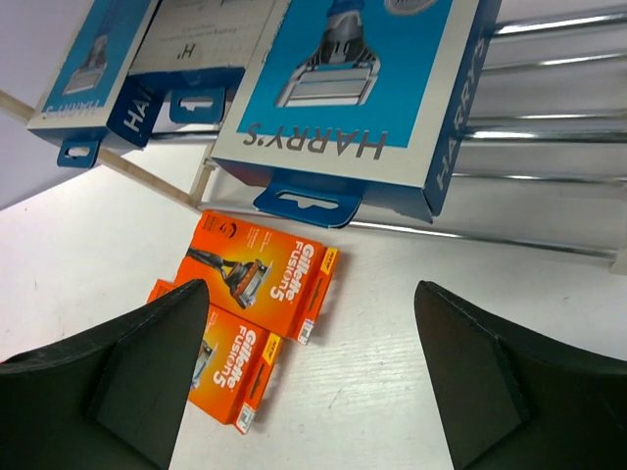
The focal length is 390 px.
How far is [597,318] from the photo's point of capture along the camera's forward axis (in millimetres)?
287

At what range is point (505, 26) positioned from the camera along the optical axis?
189 mm

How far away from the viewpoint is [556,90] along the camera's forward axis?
33.9 centimetres

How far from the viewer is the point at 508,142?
0.176 meters

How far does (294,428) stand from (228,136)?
0.947 feet

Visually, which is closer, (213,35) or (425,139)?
(425,139)

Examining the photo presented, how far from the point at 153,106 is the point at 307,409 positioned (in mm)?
297

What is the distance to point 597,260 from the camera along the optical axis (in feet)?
0.978

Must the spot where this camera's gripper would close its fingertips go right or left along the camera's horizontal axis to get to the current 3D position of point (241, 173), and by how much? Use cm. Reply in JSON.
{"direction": "left", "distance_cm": 3.4}

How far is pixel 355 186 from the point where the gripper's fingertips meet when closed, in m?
0.047

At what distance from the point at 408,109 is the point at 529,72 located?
0.281 metres

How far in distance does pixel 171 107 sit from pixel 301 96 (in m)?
0.129

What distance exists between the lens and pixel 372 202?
17.5cm

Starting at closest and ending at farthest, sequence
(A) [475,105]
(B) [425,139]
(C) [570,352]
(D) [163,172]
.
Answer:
(C) [570,352]
(B) [425,139]
(A) [475,105]
(D) [163,172]

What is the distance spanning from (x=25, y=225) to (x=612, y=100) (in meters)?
0.884

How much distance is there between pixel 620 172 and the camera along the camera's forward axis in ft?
0.996

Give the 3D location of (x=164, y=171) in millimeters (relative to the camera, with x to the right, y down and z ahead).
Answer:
(-220, -93, 575)

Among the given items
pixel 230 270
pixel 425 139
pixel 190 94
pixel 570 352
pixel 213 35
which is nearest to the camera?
pixel 570 352

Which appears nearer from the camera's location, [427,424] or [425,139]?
[425,139]

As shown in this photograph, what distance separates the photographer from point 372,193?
16.5cm

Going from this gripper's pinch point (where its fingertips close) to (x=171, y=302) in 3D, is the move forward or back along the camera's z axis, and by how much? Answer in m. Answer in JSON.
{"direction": "back", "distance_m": 0.034}

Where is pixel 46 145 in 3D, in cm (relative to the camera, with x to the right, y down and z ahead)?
(-42.5, -14.2, 61.2)

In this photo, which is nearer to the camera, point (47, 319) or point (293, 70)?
point (293, 70)

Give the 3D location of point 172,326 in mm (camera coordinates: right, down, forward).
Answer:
(-41, 27, 113)

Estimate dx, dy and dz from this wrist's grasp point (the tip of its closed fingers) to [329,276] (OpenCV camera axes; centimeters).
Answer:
(2.0, 2.3, 22.3)

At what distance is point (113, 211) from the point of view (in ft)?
1.978

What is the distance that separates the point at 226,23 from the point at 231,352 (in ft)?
0.980
